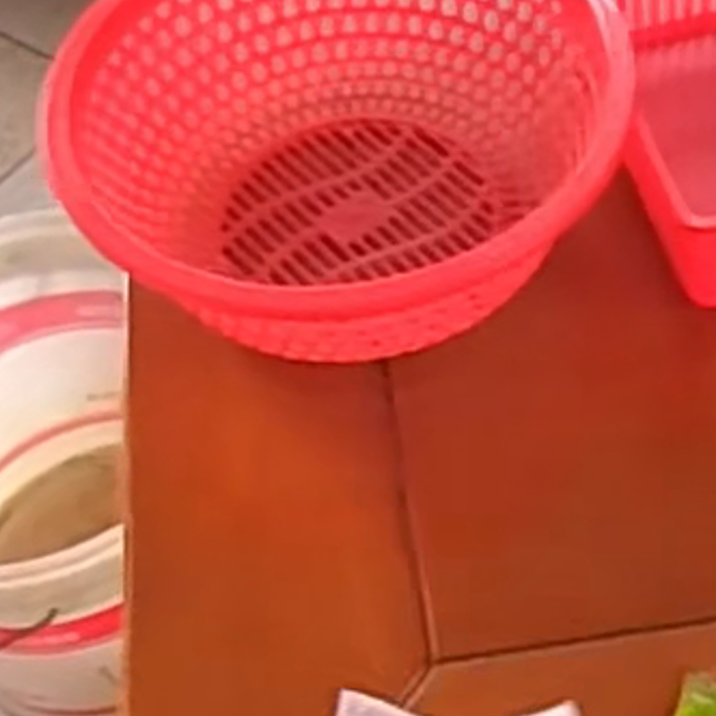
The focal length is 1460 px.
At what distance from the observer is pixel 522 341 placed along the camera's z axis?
1.547 ft

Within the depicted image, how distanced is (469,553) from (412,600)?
22 mm

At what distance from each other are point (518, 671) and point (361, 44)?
241mm

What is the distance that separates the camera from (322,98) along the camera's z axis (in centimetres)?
53.8

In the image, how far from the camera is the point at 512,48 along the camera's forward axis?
1.645 feet

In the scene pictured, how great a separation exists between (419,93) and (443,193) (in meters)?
0.047

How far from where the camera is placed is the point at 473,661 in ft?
1.338

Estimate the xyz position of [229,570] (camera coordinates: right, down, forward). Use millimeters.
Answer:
(-37, 61, 434)

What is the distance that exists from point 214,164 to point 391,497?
0.484 ft

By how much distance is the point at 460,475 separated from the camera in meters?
0.448

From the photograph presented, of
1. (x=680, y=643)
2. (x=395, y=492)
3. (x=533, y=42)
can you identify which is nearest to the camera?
(x=680, y=643)

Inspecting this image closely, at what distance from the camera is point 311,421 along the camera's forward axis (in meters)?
0.462

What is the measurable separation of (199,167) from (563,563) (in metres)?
0.194

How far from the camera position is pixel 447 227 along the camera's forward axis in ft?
1.636

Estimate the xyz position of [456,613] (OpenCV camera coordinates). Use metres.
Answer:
(0.028, 0.072, 0.419)

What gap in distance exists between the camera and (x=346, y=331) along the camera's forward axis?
42.6 cm

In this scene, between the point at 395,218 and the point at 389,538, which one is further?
the point at 395,218

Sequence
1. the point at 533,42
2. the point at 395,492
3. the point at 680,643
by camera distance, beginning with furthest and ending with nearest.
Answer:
the point at 533,42
the point at 395,492
the point at 680,643

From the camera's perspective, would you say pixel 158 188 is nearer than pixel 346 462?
No

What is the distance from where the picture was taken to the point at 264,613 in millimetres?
424

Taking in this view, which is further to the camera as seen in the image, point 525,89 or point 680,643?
point 525,89

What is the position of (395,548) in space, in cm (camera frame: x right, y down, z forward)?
(1.1, 5.6, 43.4)

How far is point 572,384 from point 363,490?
0.247 feet
